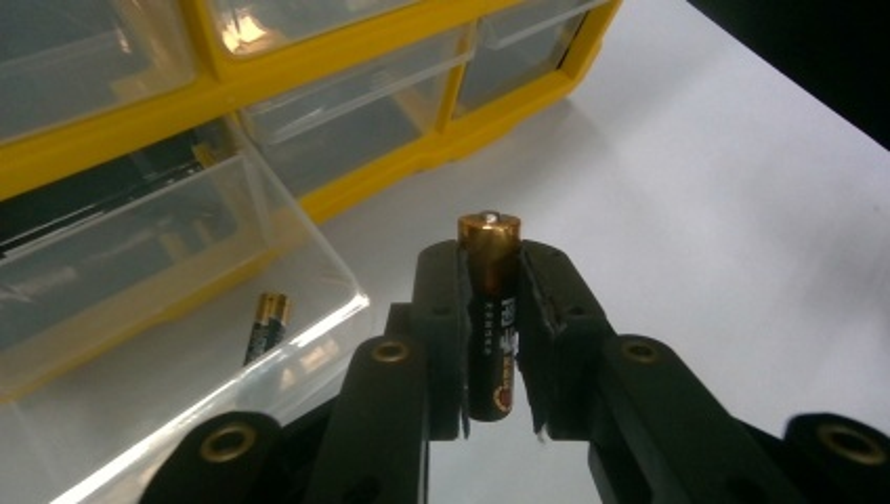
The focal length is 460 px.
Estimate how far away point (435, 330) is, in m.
0.07
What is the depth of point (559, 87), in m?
0.33
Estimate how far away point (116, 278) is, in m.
0.17
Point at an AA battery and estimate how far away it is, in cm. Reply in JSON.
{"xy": [490, 242], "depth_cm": 8.8}
